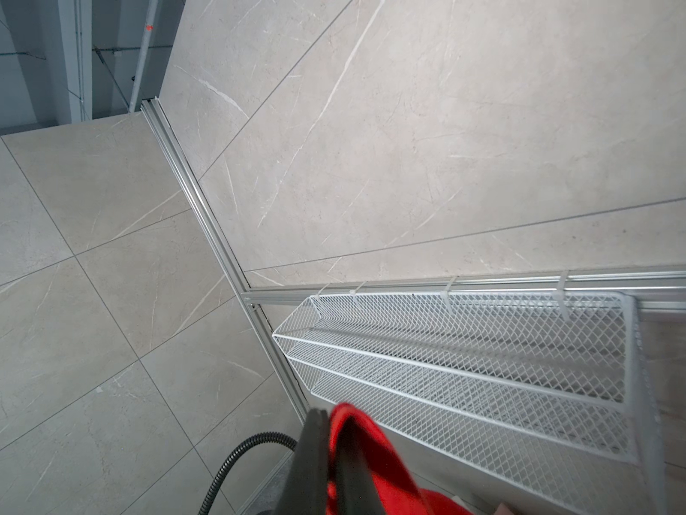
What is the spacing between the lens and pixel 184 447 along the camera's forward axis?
27.21 inches

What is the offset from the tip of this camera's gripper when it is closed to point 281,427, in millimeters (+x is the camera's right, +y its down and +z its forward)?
(-184, 430, 769)

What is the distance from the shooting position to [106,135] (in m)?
0.650

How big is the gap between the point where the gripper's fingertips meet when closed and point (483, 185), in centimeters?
27.2

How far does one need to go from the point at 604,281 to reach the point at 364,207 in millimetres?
257

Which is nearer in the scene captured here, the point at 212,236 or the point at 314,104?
the point at 314,104

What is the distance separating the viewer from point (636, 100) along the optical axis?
206 mm

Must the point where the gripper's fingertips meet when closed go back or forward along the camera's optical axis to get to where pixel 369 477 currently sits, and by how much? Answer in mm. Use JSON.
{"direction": "back", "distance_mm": 28}

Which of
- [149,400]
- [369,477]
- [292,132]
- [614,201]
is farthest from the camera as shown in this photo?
[149,400]

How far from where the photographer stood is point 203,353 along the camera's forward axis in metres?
0.741

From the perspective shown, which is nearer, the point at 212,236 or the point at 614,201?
the point at 614,201

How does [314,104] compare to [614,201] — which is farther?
[314,104]

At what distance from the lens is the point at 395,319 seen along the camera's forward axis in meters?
0.457

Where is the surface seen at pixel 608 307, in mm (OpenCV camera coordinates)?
(218, 39, 249)

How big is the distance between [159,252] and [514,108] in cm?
75.6

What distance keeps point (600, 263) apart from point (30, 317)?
89.4cm

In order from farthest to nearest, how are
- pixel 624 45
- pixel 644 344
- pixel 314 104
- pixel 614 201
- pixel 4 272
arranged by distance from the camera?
pixel 4 272
pixel 314 104
pixel 644 344
pixel 614 201
pixel 624 45

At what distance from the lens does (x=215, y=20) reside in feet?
1.429

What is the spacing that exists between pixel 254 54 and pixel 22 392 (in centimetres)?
71.8

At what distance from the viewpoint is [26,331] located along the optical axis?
1.754ft

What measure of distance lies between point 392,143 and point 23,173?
2.419ft

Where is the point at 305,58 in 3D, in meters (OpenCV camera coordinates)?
(-0.048, -0.231, 0.356)

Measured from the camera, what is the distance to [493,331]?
348 mm

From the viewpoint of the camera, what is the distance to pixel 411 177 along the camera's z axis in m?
0.338

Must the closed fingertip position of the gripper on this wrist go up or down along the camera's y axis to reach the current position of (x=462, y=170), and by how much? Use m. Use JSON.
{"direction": "up", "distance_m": 0.133}

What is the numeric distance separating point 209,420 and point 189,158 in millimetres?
633

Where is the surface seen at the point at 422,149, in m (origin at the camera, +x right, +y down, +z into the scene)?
(0.084, -0.108, 0.315)
